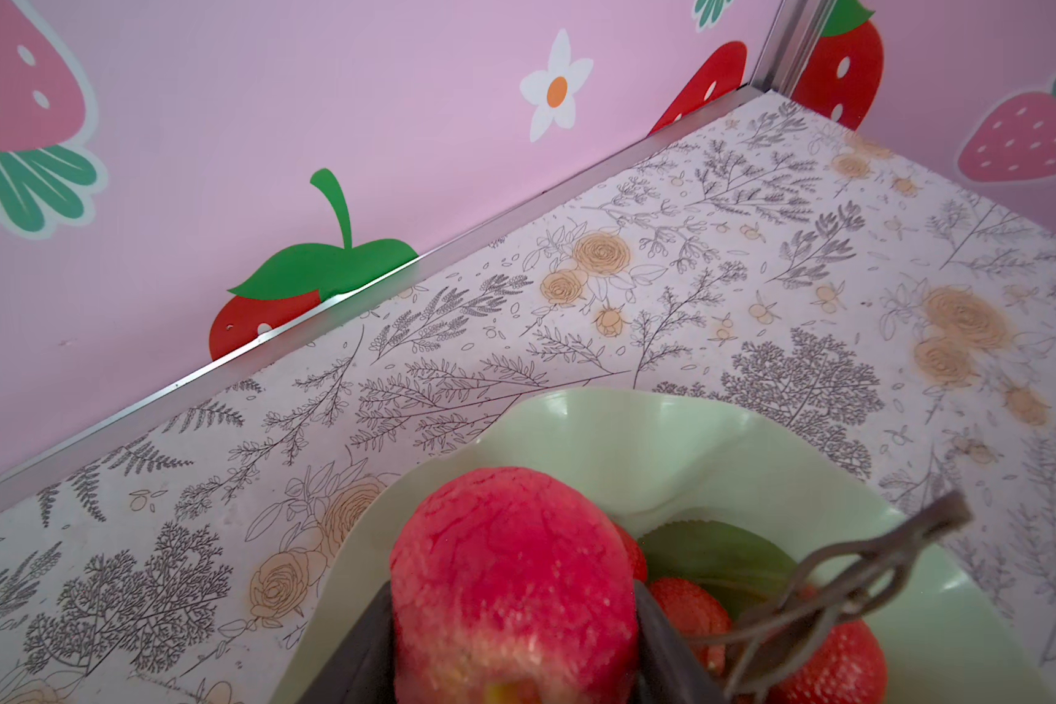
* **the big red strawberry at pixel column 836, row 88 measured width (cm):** 5.7
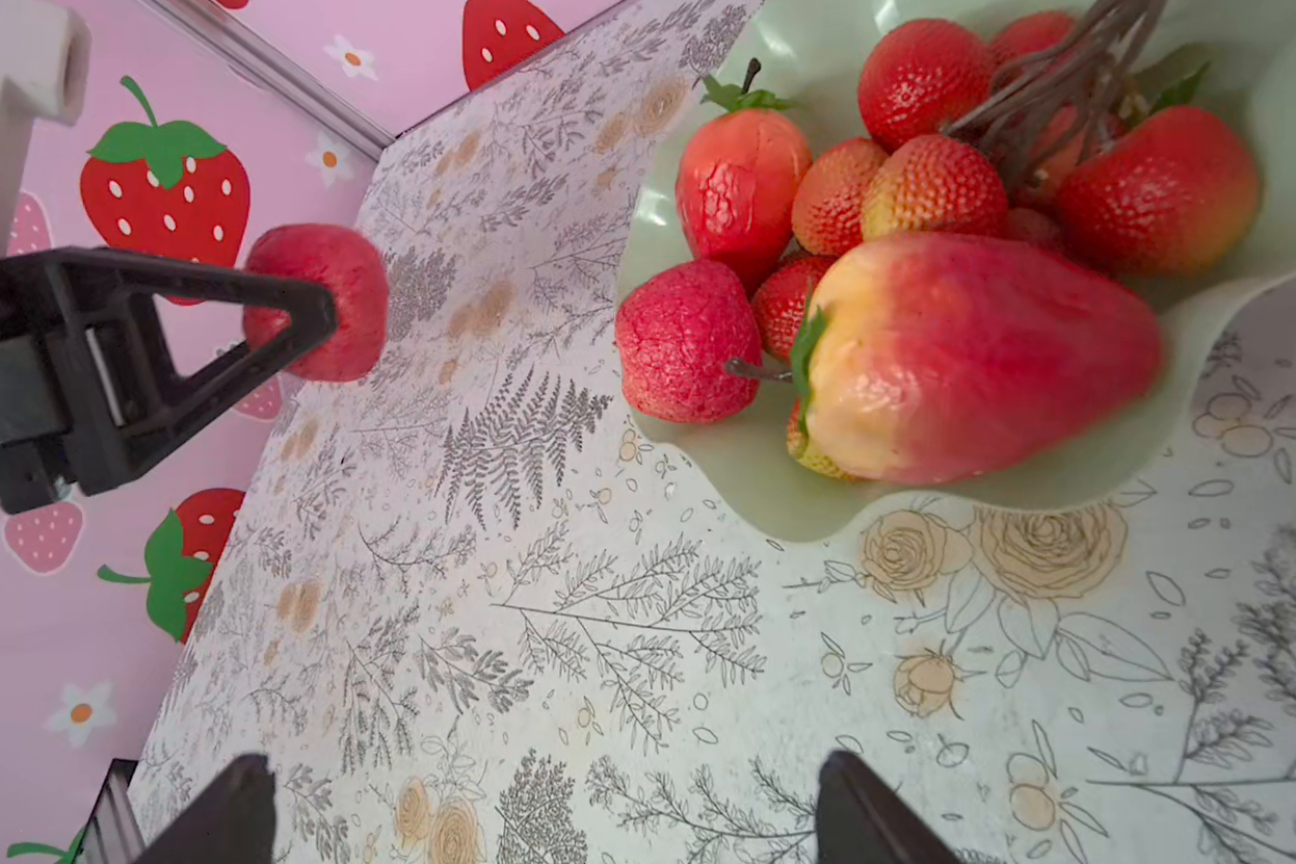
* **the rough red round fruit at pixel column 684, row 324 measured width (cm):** 4.6
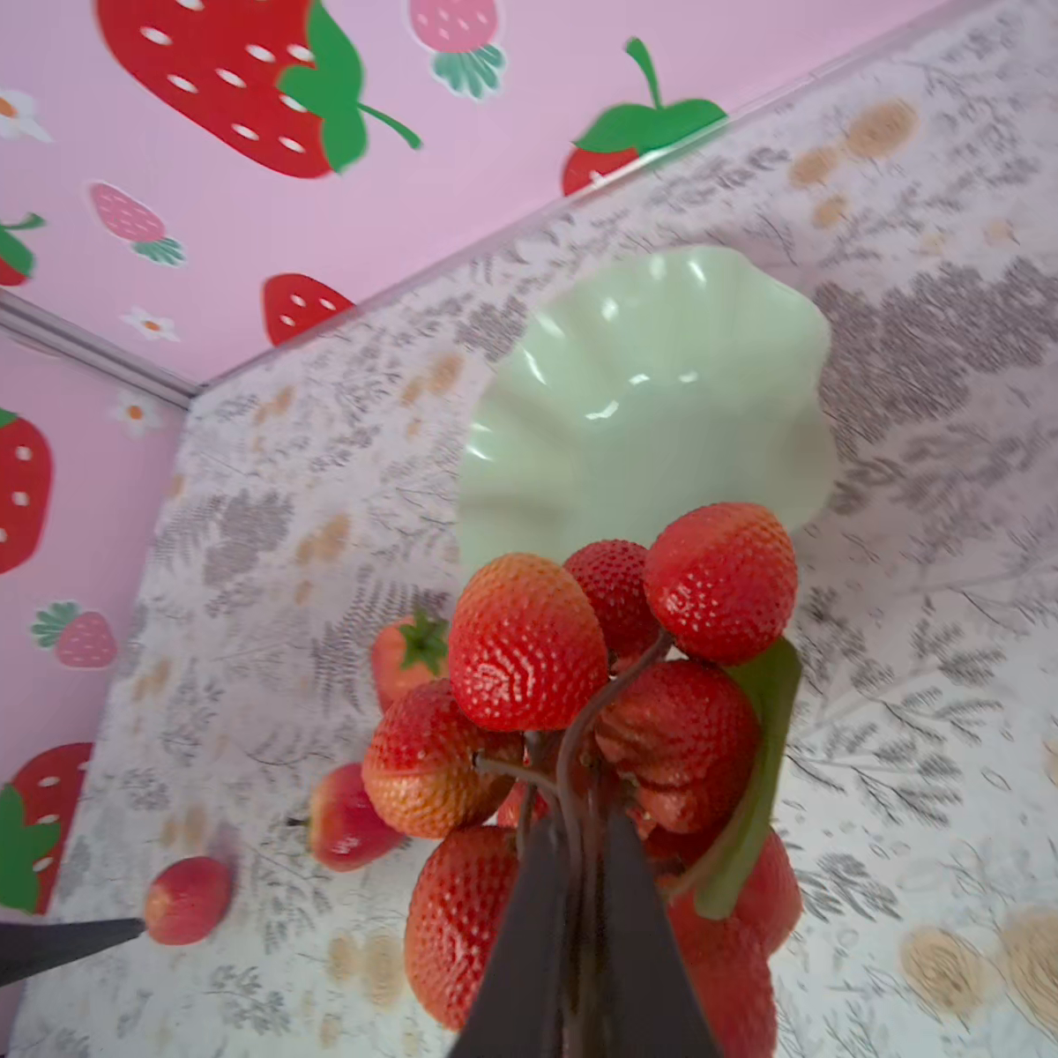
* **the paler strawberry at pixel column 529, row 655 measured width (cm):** 3.0
